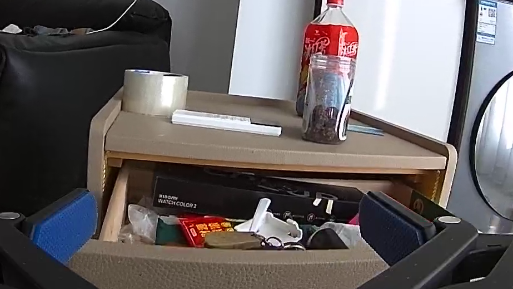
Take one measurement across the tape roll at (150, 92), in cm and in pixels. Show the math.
Real size: about 8.9 cm
Opposite edges: (123, 89), (186, 97)
Size in the image = sqrt((186 - 123)^2 + (97 - 89)^2) = 64 px
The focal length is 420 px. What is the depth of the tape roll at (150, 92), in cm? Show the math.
Depth = focal length * real size / size in the image = 420 * 8.9 / 64 = 58.4 cm
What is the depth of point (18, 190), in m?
0.958
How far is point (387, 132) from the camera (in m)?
0.637
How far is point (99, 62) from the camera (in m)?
1.235
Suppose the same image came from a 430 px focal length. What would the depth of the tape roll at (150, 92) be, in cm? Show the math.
Depth = focal length * real size / size in the image = 430 * 8.9 / 64 = 59.8 cm
